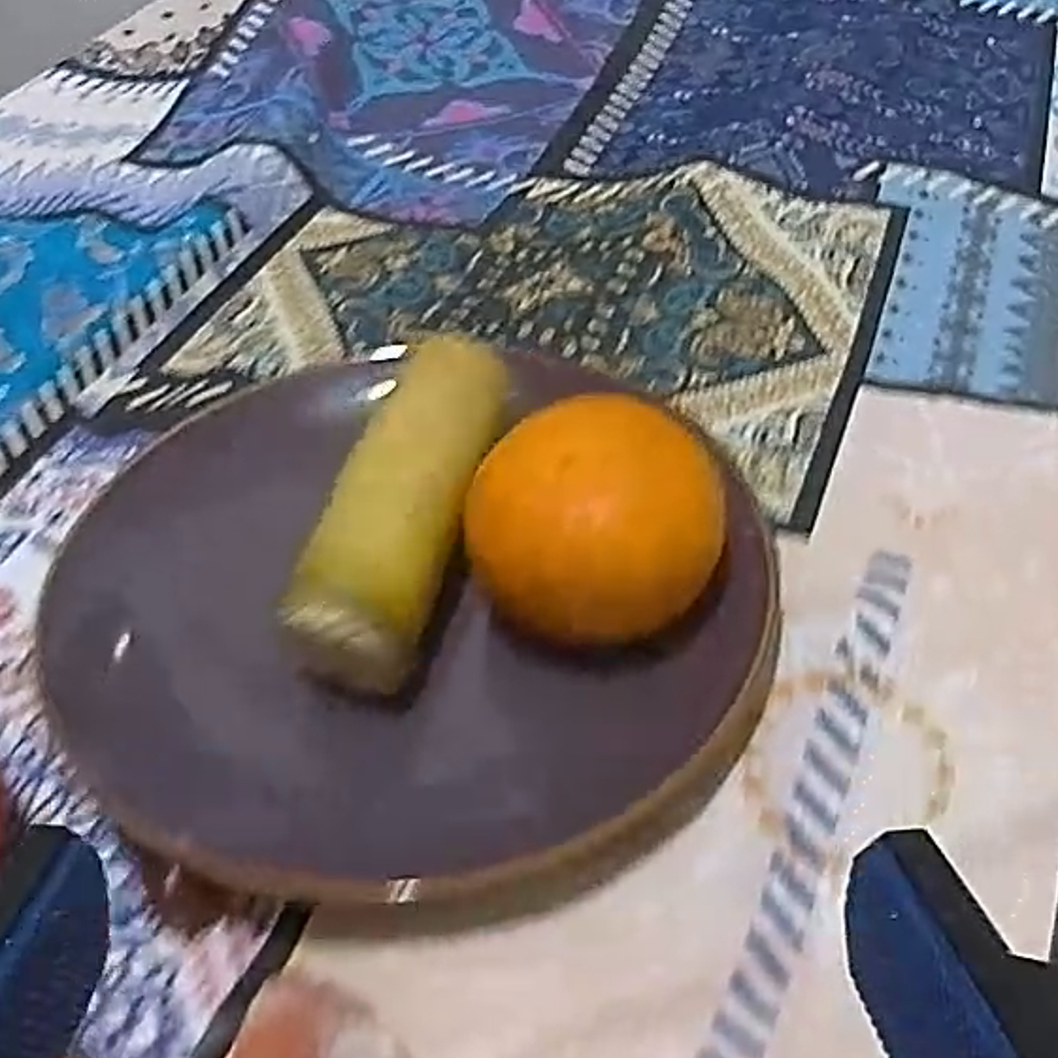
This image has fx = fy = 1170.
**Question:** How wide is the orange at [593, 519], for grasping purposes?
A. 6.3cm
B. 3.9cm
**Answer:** A.

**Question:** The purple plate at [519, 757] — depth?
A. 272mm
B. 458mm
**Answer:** A.

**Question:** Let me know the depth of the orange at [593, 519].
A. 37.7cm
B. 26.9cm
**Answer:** B.

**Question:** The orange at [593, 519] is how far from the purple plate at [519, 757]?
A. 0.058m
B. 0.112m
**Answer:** A.

